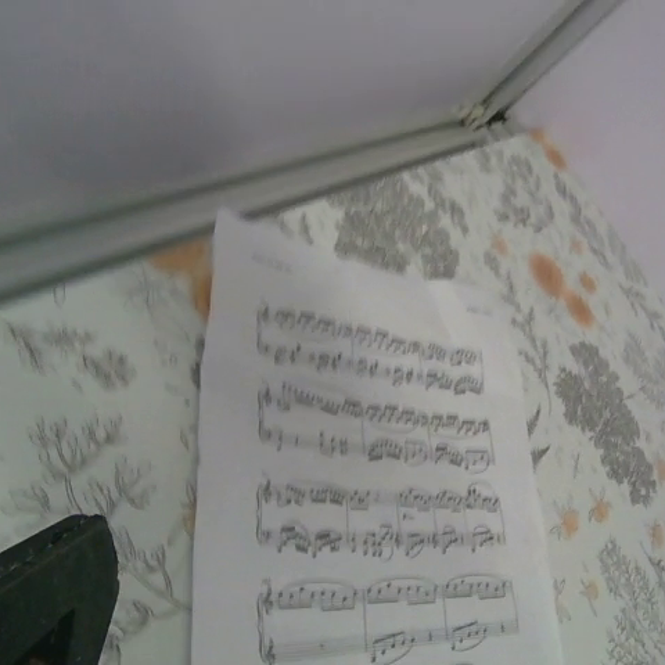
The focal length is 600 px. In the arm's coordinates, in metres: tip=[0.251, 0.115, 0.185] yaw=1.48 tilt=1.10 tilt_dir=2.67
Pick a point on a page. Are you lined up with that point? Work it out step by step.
Page: pixel (369, 550)
Going straight down, the gripper lands at: (121, 628)
Gap right in the image ~ 0.108 m
Gap up in the image ~ 0.039 m
Image right, in the arm's axes = (cos(yaw), sin(yaw)) = (cos(1.48), sin(1.48)) = (0.091, 0.996)
Image up, in the arm's axes = (-sin(yaw), cos(yaw)) = (-0.996, 0.091)
Move = gap right * image right + gap up * image up = 0.108 * (0.091, 0.996) + 0.039 * (-0.996, 0.091) = (-0.029, 0.111) m
Target = tip + move = (0.251, 0.115) + (-0.029, 0.111) = (0.222, 0.226) m
Length of the move = sqrt((-0.029)**2 + 0.111**2) = 0.115 m
Lined up (within 0.02 m)? 0.115 >= 0.02, so no
